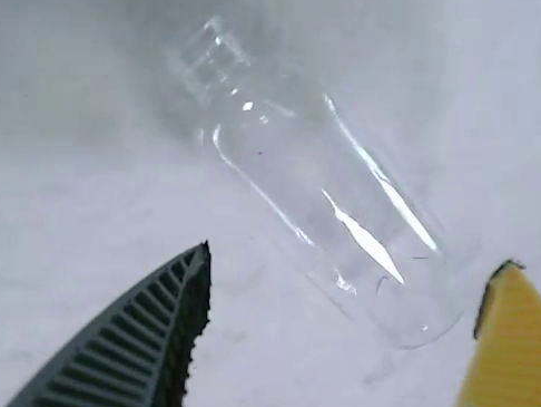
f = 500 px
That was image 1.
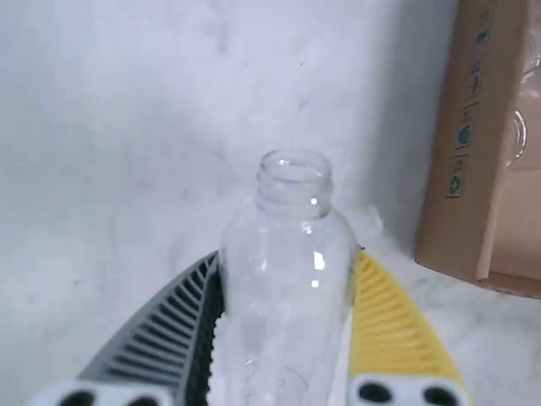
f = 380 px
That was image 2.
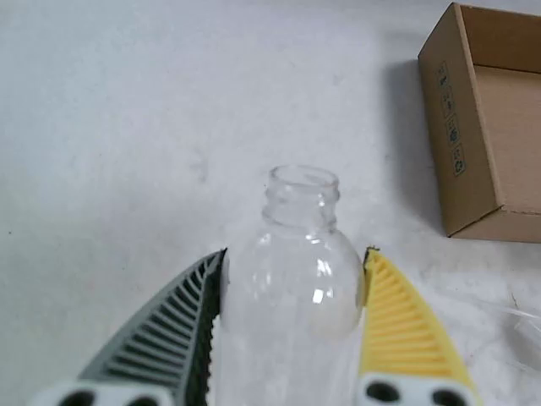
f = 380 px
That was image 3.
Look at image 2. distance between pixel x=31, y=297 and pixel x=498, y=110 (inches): 8.5
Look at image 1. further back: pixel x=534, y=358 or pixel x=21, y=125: pixel x=21, y=125
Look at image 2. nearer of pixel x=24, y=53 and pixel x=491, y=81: pixel x=491, y=81
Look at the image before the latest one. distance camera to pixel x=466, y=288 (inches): 7.5
